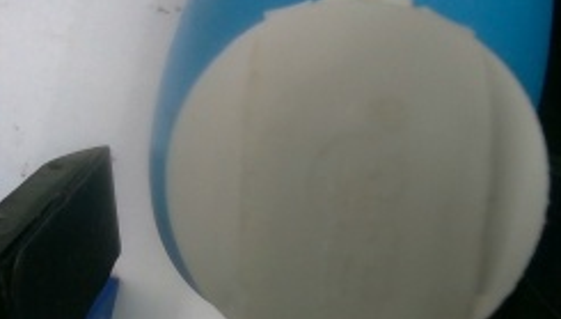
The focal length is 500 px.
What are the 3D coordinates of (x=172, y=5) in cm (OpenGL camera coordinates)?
(-6.7, 9.5, -30.2)

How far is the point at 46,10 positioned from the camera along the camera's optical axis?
30.3 cm

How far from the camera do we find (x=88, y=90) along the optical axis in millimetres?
314

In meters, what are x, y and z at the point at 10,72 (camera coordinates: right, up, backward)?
(-0.174, 0.056, -0.312)

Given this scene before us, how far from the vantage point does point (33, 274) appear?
7.0 cm

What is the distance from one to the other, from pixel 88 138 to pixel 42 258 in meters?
0.268

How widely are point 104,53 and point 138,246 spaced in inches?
5.14

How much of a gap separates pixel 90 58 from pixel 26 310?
27.0 cm

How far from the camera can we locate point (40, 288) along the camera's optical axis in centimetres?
7.1

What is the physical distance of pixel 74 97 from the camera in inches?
12.42

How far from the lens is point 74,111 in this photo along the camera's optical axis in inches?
12.51

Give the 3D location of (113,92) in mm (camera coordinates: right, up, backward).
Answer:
(-108, 43, -315)

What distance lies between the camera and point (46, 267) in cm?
7.4

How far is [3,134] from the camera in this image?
1.055ft

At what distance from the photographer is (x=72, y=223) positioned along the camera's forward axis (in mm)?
81
